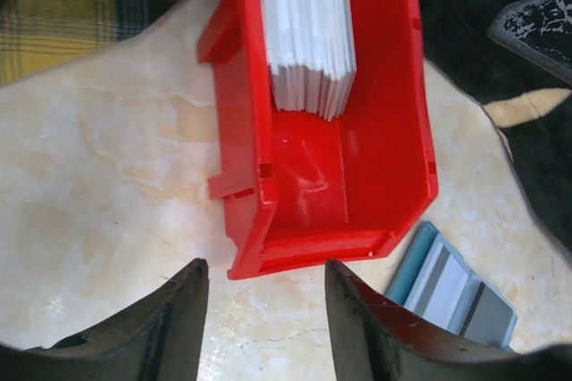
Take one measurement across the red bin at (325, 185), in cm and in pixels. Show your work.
Physical span ~ 12.7 cm
Opposite edges: (219, 140), (428, 118)
Span in the image = sqrt((428 - 219)**2 + (140 - 118)**2) = 210 px
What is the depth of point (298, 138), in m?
0.281
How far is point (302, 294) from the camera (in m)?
0.277
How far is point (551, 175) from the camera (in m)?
0.367
